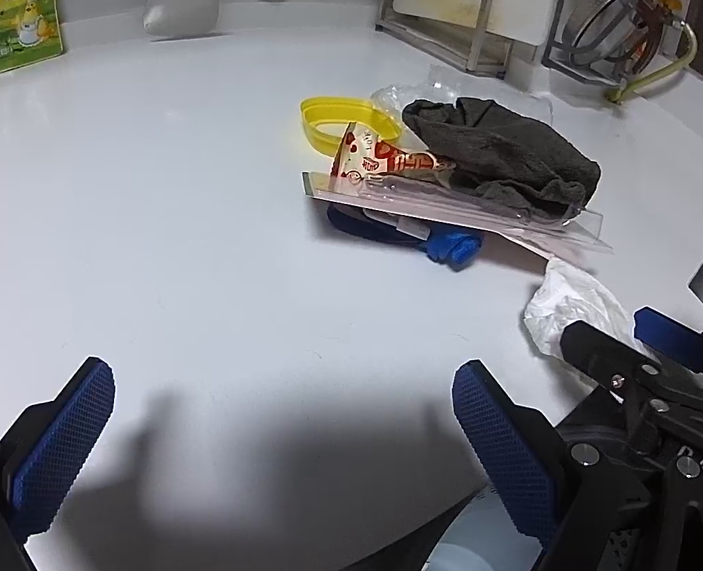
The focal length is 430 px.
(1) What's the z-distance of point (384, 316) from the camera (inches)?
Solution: Approximately 7.7 inches.
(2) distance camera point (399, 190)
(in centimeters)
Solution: Approximately 21.3 centimeters.
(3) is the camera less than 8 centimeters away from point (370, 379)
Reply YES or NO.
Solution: NO.
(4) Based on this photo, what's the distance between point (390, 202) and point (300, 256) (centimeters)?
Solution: Approximately 5.2 centimeters.
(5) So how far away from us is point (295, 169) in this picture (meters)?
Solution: Approximately 0.266 meters.
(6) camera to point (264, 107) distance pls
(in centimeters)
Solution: Approximately 32.6 centimeters.
